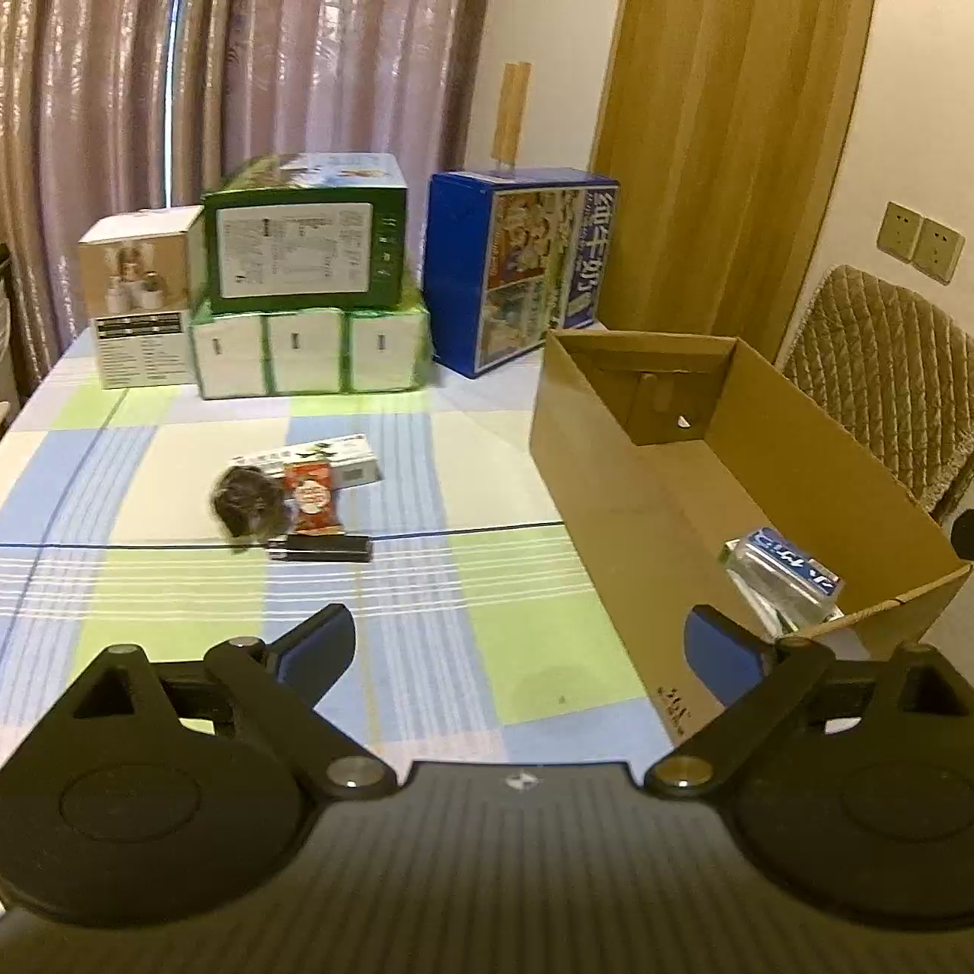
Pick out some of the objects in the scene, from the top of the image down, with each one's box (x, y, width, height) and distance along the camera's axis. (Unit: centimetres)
green box: [203, 153, 204, 161]; 46.0 cm
blue milk carton box: [423, 169, 196, 209]; 58.7 cm
wall socket: [877, 202, 45, 60]; 72.3 cm
brown white box: [79, 205, 126, 182]; 45.4 cm
wall socket: [913, 219, 51, 66]; 66.1 cm
small white box: [265, 309, 79, 85]; 53.2 cm
small white box: [349, 311, 79, 81]; 56.1 cm
small white box: [191, 314, 77, 85]; 50.7 cm
open cardboard box: [530, 332, 441, 406]; 57.4 cm
small white box: [232, 435, 149, 53]; 45.9 cm
red snack packet: [283, 461, 59, 73]; 42.7 cm
silver blue package: [723, 527, 120, 109]; 35.1 cm
black marker: [266, 533, 106, 30]; 40.3 cm

